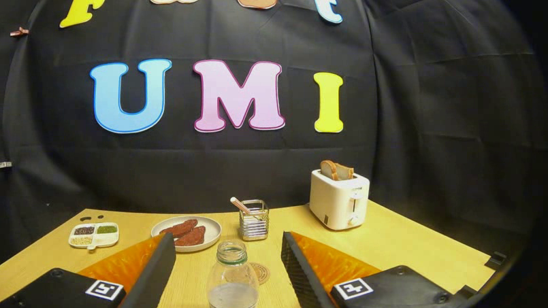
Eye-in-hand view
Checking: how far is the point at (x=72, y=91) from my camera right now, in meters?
About 0.540 meters from the camera.
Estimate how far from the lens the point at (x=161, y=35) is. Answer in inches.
That's 25.8 inches.
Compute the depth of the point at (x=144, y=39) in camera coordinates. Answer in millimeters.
Somewhere near 629 millimeters.
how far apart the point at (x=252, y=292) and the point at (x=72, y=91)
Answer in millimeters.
Somewhere around 905 millimeters.
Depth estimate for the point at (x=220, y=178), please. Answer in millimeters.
Around 790 millimeters.
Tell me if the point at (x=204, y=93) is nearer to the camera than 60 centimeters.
Nope
